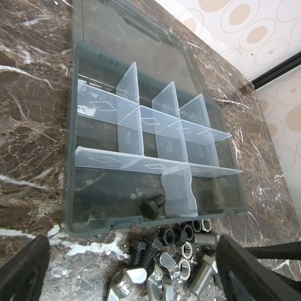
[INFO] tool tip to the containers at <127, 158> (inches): 4
